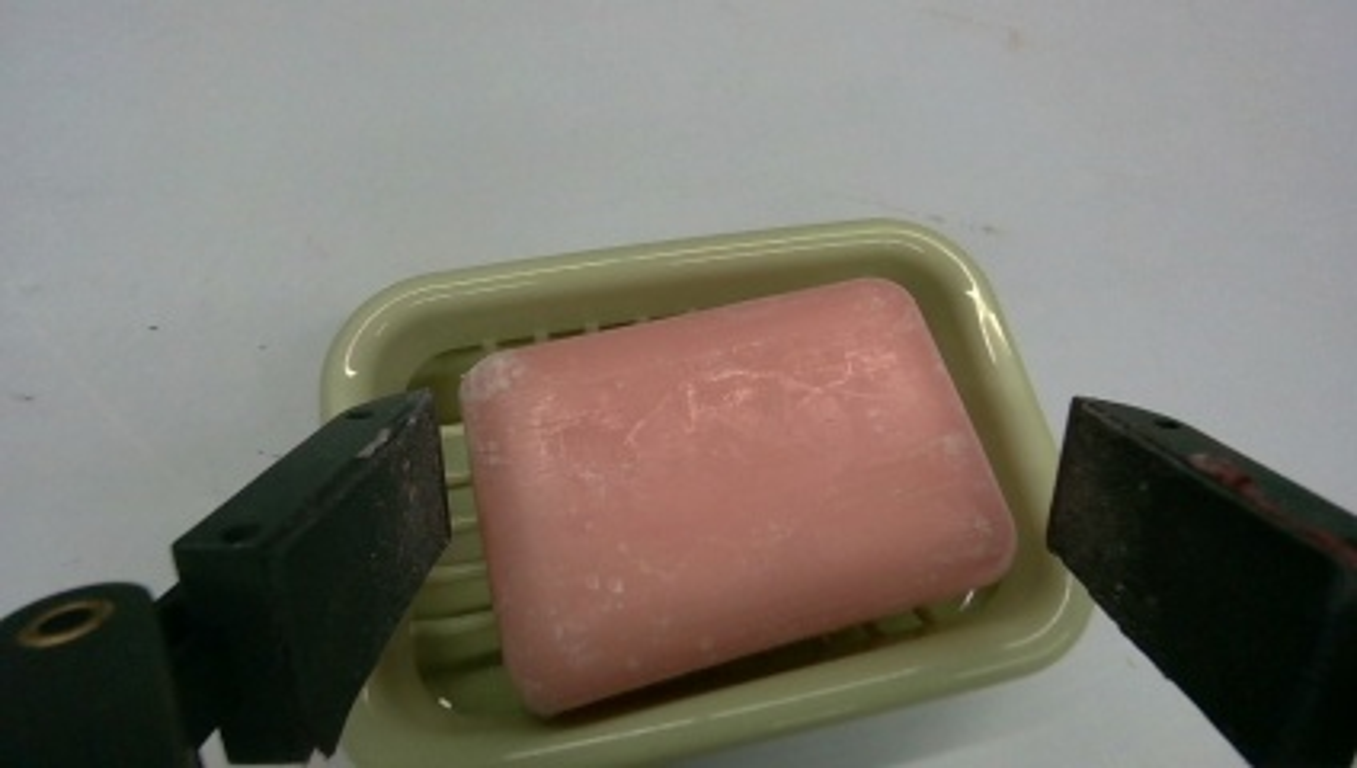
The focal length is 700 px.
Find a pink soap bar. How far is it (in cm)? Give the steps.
Pixel: (737, 488)
Endpoints: (484, 545), (962, 403)
Size in pixels = √((962 − 484)² + (545 − 403)²) = 499 px
Real size ≈ 7.5 cm
Depth = focal length × real size / size in pixels = 700 × 7.5 / 499 = 10.5 cm
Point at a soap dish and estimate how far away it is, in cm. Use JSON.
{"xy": [440, 715], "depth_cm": 10.5}
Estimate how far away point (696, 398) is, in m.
0.104
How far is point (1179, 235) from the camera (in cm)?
18.0
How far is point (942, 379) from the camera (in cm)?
10.9
